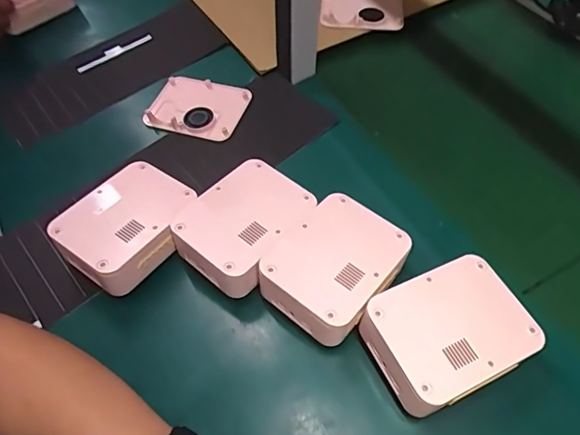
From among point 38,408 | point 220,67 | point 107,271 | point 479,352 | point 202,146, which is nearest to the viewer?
point 38,408

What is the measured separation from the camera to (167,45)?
29.05 inches

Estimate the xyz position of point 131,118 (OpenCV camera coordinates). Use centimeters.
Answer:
(-21.0, -13.2, 60.4)

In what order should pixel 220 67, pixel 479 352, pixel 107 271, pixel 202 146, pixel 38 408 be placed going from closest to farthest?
pixel 38 408 → pixel 479 352 → pixel 107 271 → pixel 202 146 → pixel 220 67

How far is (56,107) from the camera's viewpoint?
0.743 meters

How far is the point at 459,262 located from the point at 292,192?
0.568ft

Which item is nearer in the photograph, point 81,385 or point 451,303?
point 81,385

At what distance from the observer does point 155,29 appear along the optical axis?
69.6 cm

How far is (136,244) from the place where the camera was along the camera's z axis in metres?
0.431

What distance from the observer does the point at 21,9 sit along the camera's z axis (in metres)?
0.706

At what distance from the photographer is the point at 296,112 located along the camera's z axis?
0.588 meters

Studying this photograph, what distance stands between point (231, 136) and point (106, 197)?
0.177 meters

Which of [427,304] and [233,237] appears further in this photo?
[233,237]

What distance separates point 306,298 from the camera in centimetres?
39.2

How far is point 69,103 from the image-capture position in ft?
2.418

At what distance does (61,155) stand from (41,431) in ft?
1.496

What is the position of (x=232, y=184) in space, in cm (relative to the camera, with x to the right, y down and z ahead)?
(-6.0, -3.5, 48.0)

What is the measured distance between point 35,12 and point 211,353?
632mm

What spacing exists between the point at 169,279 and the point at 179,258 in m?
0.023

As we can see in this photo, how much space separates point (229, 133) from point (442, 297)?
32.8 centimetres

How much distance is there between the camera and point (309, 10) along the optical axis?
0.545m

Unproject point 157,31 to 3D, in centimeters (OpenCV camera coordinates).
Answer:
(-20.5, -28.7, 70.2)

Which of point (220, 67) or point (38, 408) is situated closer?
point (38, 408)
